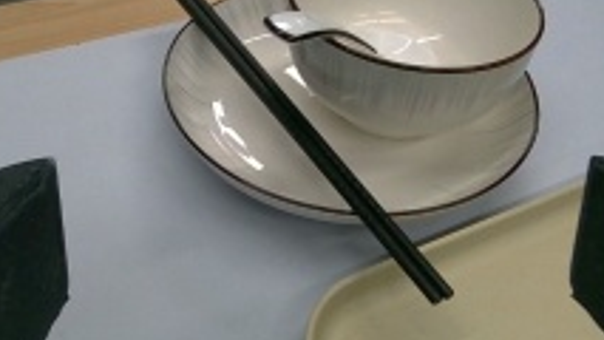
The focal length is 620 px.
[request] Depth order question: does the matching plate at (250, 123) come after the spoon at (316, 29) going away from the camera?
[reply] yes
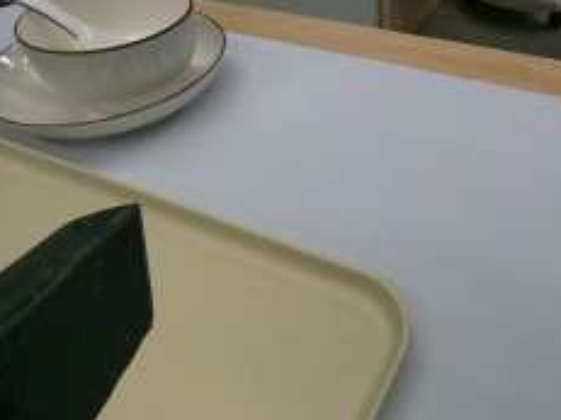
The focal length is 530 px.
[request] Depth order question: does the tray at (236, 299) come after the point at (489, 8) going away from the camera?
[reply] no
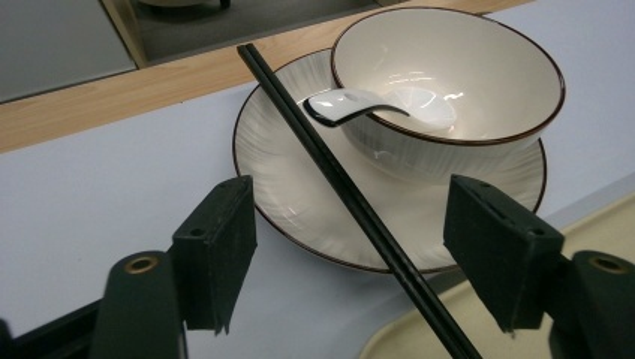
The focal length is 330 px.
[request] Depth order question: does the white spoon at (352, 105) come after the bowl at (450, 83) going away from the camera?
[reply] no
